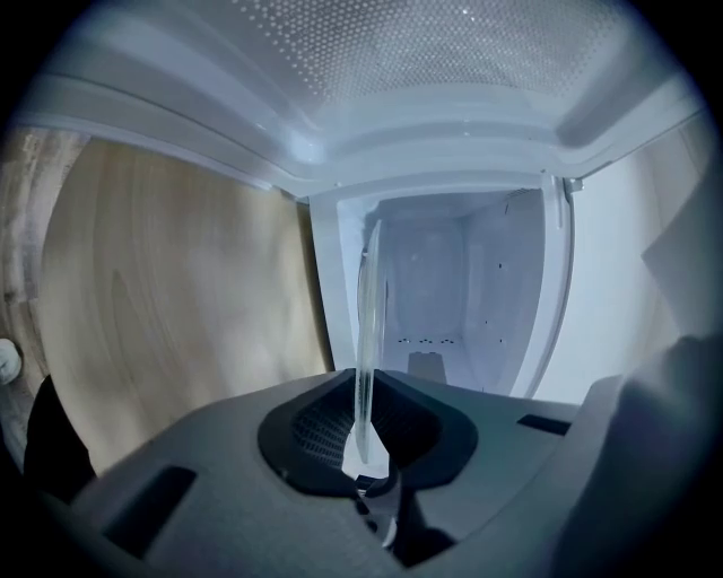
<question>Tell me: the spot at (452, 245) or the spot at (231, 172), which is nearer the camera?</question>
<answer>It looks like the spot at (231, 172) is nearer.</answer>
<question>How far apart, point to point, are the spot at (449, 268) and the spot at (231, 172)? In mm, please.</question>
<answer>Straight line: 396 mm.</answer>
<question>Tell me the distance from the viewpoint to the spot at (418, 414). In mm, please.</question>
<answer>That's 63 mm.</answer>
<question>Pick the farther one: the spot at (449, 268) or the spot at (369, 165).</question>
<answer>Farther: the spot at (449, 268)</answer>
<question>closest to cam between the spot at (315, 351) and the spot at (271, 317)?</question>
<answer>Pretty sure it's the spot at (271, 317).</answer>
<question>Find the distance between the spot at (271, 317) and the spot at (452, 245). In mm, please.</question>
<answer>Looks like 367 mm.</answer>
